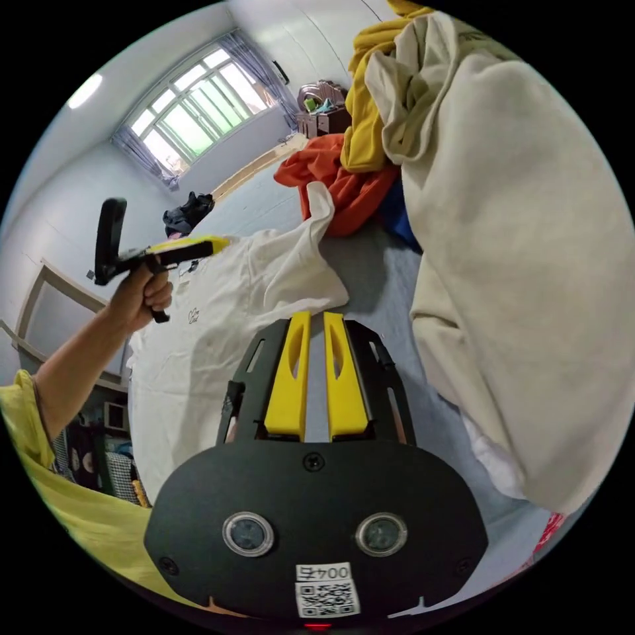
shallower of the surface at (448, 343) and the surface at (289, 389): the surface at (289, 389)
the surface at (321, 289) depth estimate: 8.8 in
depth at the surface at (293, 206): 14.4 in
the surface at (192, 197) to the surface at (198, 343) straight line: 99.3 in
